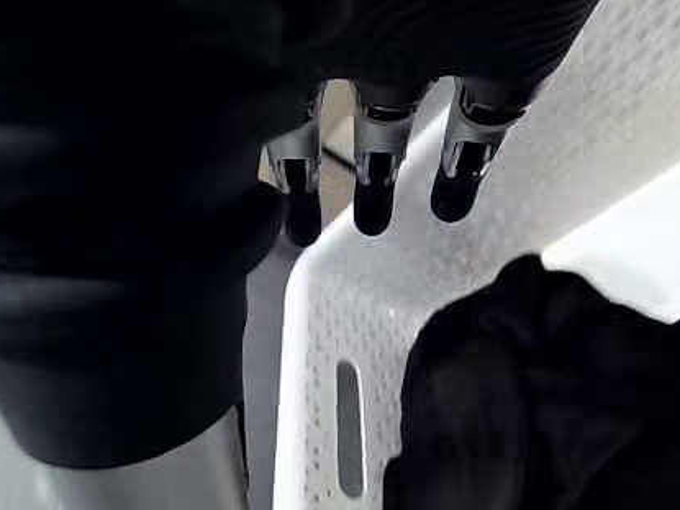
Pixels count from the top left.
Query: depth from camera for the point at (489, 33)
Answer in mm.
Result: Looks like 76 mm.
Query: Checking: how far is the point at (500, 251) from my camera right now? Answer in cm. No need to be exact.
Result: Estimated at 36 cm.
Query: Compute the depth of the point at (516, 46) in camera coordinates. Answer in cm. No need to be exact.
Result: Roughly 8 cm.
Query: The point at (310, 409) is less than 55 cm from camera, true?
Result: Yes.
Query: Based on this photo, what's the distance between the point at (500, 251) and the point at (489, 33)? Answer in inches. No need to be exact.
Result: Roughly 12 in in a straight line.
